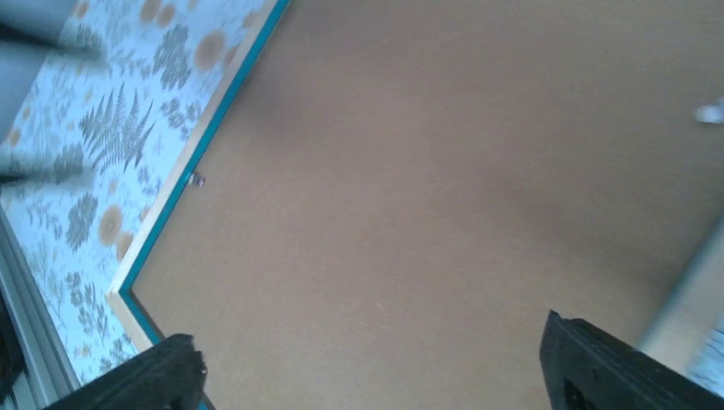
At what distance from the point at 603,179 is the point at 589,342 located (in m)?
0.137

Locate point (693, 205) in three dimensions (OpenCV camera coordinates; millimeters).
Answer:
(143, 0, 169)

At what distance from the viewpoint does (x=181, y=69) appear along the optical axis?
0.390 meters

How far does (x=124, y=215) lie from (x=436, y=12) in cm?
33.1

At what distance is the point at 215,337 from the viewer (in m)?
0.282

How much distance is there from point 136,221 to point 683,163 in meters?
0.405

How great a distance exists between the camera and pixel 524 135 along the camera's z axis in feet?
0.695

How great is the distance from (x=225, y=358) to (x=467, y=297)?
17.5 centimetres

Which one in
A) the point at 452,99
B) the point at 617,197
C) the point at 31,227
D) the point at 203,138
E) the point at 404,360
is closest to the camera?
the point at 617,197

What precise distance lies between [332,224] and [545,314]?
0.135 metres

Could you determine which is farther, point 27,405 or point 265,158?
point 27,405

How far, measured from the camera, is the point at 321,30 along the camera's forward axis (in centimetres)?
30.4

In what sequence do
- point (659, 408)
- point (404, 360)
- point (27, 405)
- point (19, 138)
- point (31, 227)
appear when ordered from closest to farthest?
point (659, 408), point (404, 360), point (27, 405), point (31, 227), point (19, 138)

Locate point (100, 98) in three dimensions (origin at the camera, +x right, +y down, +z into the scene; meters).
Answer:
(-0.304, -0.124, 0.460)

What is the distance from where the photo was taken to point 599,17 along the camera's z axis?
208 mm

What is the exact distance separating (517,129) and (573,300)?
0.304 ft

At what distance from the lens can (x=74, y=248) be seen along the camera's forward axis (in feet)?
1.352

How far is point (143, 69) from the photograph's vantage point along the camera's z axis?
426 mm

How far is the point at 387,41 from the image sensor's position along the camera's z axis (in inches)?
10.71

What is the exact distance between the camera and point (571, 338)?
0.277 feet

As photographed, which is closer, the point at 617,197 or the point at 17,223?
the point at 617,197

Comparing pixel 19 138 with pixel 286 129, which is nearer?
pixel 286 129

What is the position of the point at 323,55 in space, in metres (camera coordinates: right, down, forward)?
(-0.029, -0.111, 0.297)
